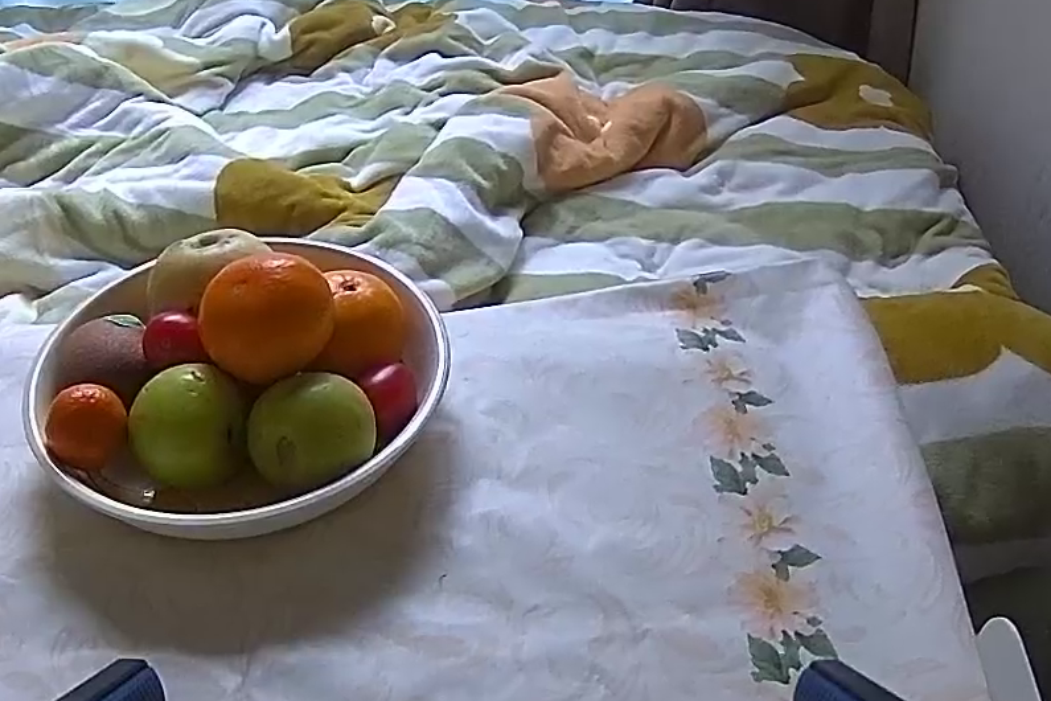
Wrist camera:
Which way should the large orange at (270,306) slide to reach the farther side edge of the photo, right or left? right
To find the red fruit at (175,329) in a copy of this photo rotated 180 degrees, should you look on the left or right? right
